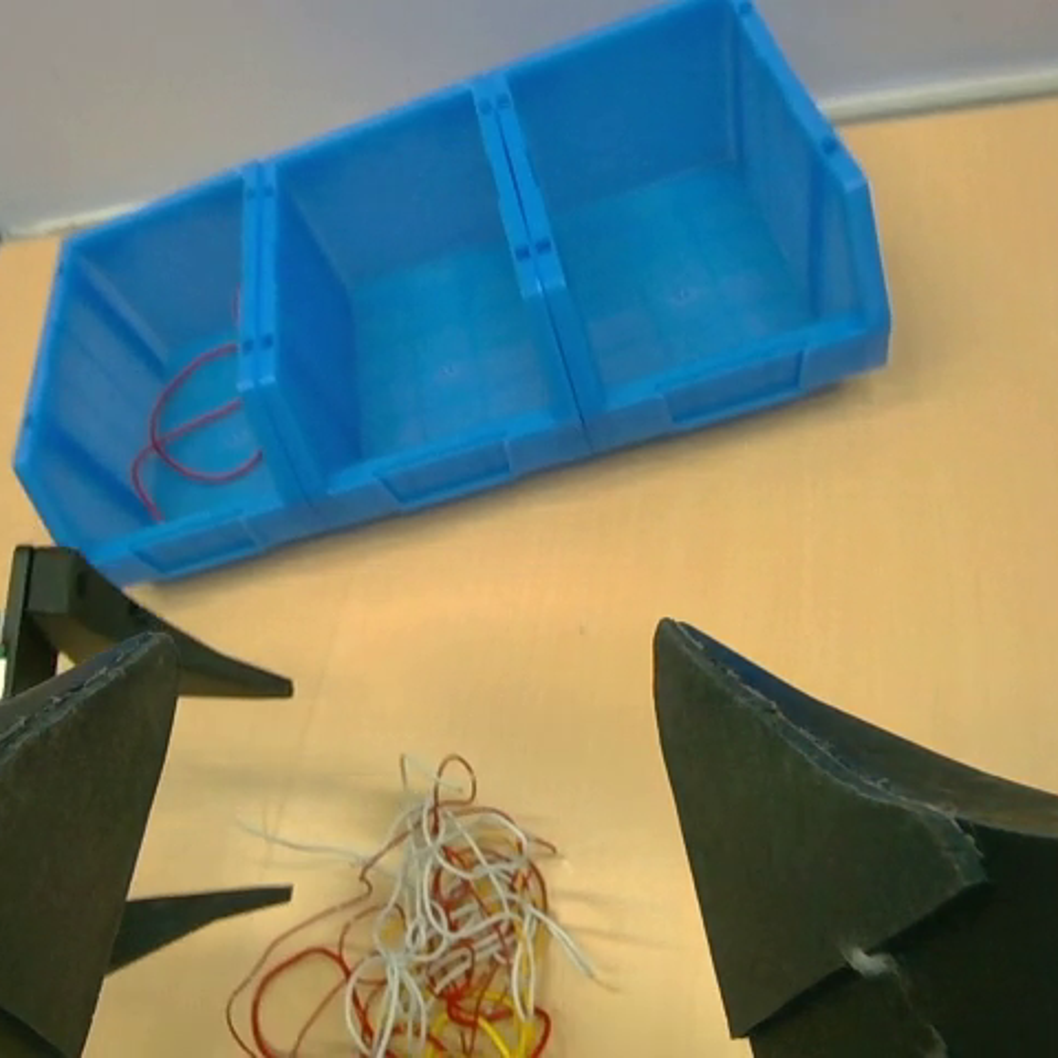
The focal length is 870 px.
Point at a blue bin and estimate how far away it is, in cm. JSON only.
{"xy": [695, 203], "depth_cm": 55.7}
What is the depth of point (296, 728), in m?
0.462
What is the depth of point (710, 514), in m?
0.448
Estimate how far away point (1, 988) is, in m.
0.090
